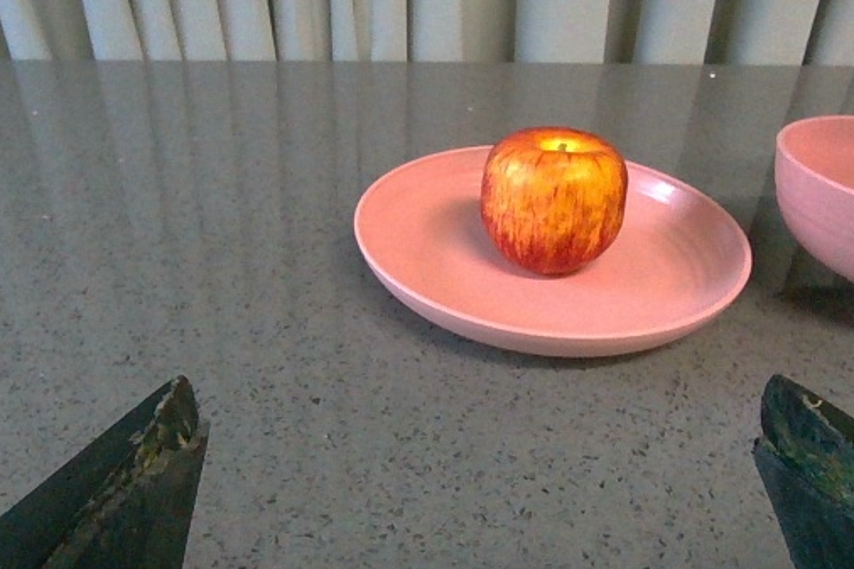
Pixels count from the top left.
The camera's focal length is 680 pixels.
Input: How wide must the gripper open to fit around the round red-and-yellow apple?
1: 6.5cm 2: 13.6cm
Output: 1
Input: i need the depth for the plate
1: 33.1cm 2: 66.8cm
Output: 1
